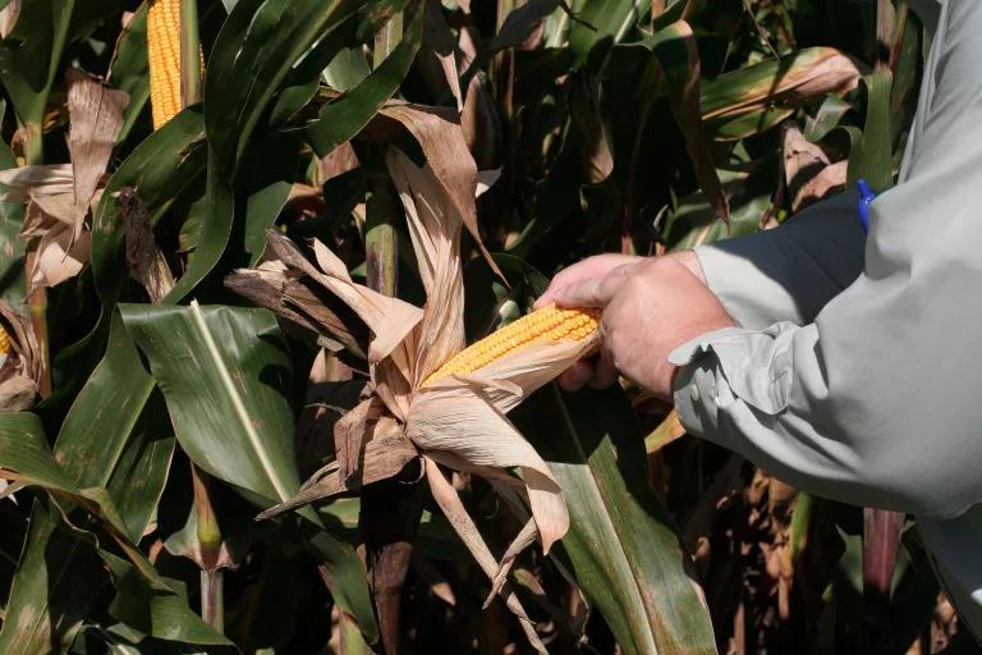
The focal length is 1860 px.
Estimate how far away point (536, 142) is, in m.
1.839
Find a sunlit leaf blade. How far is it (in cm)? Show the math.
Location: (238, 413)
Edge pixels: (171, 308), (374, 633)
Size in pixels = √((374 − 171)² + (633 − 308)²) = 383 px
Real size ≈ 30.7 cm
Depth = focal length × real size / size in pixels = 1860 × 30.7 / 383 = 149.1 cm
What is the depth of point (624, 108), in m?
1.760
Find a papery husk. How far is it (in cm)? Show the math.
Location: (432, 264)
Edge pixels: (399, 151), (443, 361)
Size in pixels = √((443 − 399)² + (361 − 151)²) = 215 px
Real size ≈ 17.2 cm
Depth = focal length × real size / size in pixels = 1860 × 17.2 / 215 = 148.8 cm
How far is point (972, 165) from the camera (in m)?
1.121
